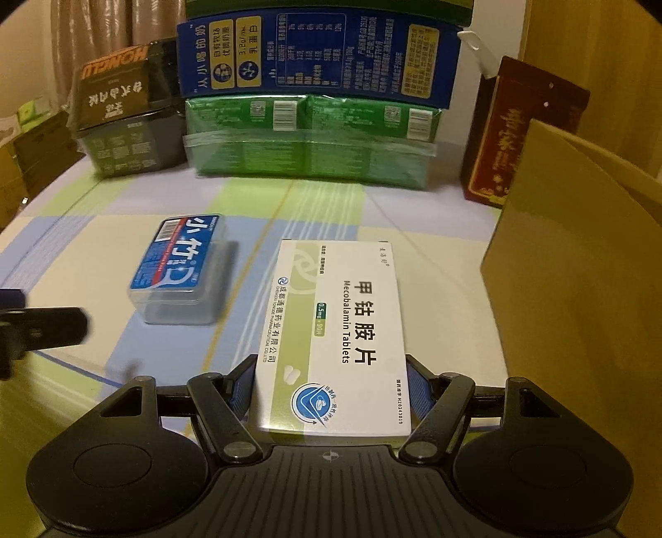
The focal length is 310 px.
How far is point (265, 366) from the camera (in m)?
0.127
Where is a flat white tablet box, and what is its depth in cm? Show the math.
Location: (335, 331)
Opposite edges: (261, 337), (404, 341)
Apparent size = sqrt((404 - 261)^2 + (341 - 337)^2) = 143 px
Actual size ≈ 6.4 cm
Depth = focal length * actual size / apparent size = 310 * 6.4 / 143 = 13.9 cm
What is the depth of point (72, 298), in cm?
19.0
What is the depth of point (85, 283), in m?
0.203
